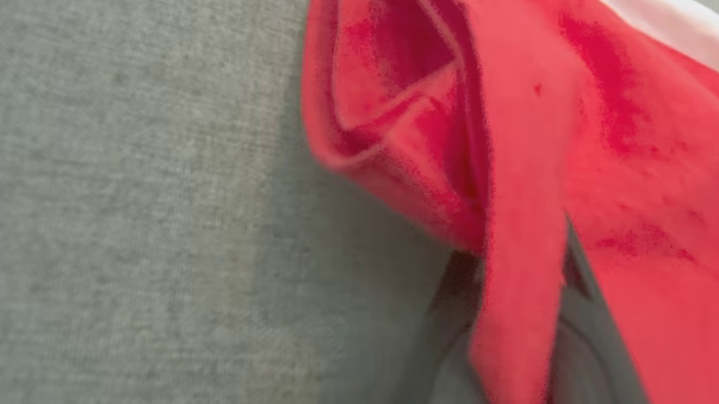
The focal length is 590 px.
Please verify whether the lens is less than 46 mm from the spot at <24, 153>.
No
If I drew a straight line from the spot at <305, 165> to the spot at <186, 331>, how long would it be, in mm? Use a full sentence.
Measured point to point, the spot at <305, 165> and the spot at <186, 331> are 38 mm apart.
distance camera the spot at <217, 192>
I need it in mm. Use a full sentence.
From where the picture was taken, the spot at <217, 192> is about 111 mm away.
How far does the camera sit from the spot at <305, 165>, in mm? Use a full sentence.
The spot at <305, 165> has a depth from the camera of 120 mm.
